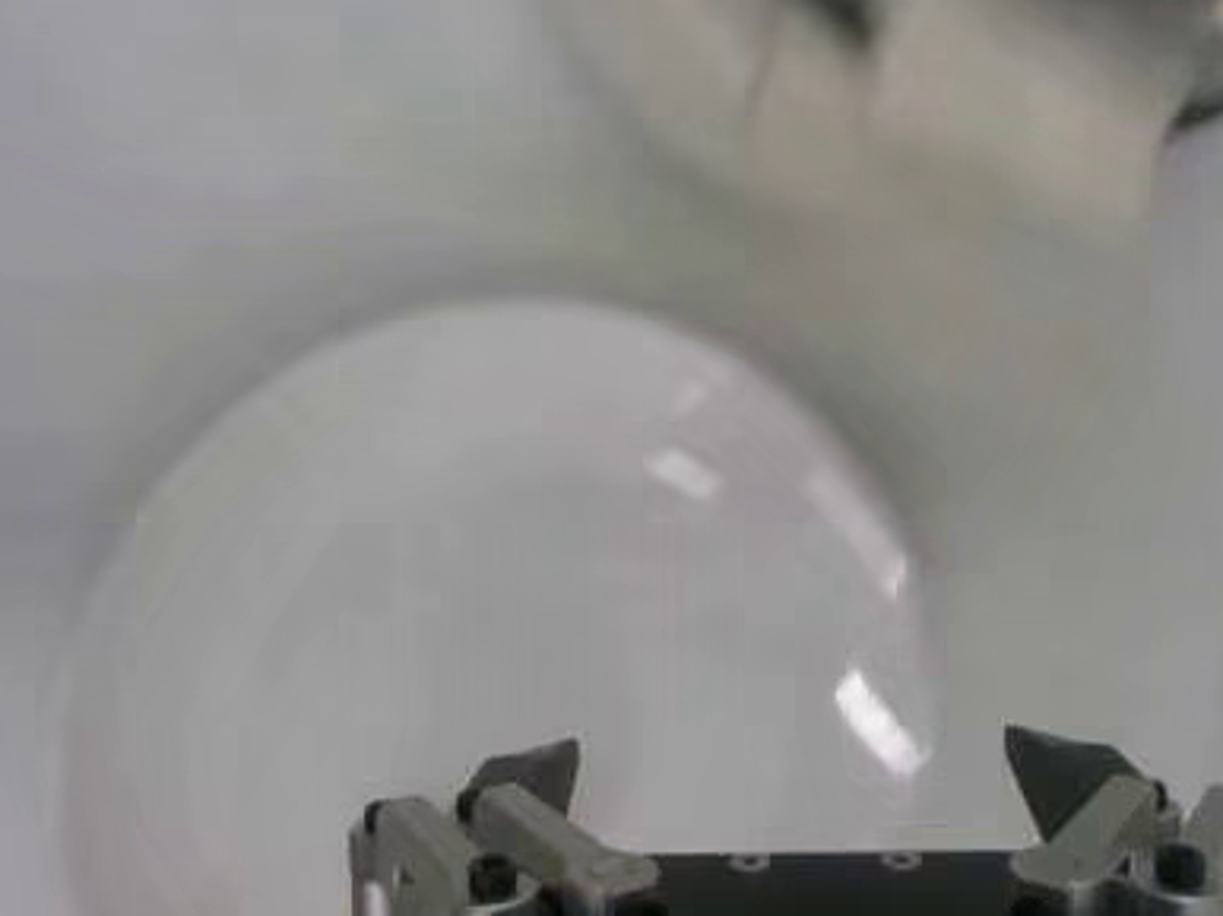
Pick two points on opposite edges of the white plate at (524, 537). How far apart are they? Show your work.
Real size ≈ 29.8 cm
Edges: (65, 850), (855, 475)
Size in pixels = sqrt((855 - 65)^2 + (850 - 475)^2) = 874 px
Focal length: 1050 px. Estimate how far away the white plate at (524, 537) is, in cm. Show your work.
Distance = focal length * real size / size in pixels = 1050 * 29.8 / 874 = 35.8 cm
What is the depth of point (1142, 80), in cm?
25.4
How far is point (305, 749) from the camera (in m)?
0.364
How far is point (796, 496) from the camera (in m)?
0.419
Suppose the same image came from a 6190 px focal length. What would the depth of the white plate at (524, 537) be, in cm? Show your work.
Distance = focal length * real size / size in pixels = 6190 * 29.8 / 874 = 211.1 cm
